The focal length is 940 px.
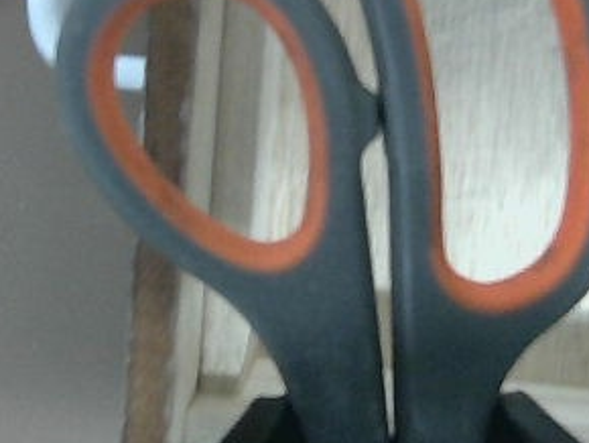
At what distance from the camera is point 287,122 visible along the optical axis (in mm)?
251

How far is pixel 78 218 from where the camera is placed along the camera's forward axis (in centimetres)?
36.5

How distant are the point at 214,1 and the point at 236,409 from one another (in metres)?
0.101

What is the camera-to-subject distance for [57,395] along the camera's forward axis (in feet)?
1.208

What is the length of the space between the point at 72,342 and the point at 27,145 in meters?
0.078

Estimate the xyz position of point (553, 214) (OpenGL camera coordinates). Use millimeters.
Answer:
(72, 2, -260)

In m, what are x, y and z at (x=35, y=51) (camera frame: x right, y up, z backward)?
(-0.099, 0.065, -0.362)

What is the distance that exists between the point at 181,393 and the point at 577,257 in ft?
0.379

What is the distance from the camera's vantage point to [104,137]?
0.127 metres

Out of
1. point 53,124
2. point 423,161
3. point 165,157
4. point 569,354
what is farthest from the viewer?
point 53,124

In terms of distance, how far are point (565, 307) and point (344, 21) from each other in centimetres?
13.8

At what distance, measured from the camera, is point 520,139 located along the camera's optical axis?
0.256 m

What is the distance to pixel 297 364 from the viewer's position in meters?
0.124

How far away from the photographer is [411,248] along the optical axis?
0.126 m

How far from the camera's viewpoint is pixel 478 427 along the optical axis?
0.127 m

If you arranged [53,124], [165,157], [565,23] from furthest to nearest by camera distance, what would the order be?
[53,124] > [165,157] > [565,23]

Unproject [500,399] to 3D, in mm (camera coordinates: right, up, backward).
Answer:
(29, -25, -131)

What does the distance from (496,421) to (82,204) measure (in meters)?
0.262

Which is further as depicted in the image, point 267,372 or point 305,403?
point 267,372

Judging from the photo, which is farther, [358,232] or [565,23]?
[565,23]

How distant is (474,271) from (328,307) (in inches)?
5.79

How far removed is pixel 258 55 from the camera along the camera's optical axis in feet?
0.803

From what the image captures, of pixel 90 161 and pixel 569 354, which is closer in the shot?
pixel 90 161
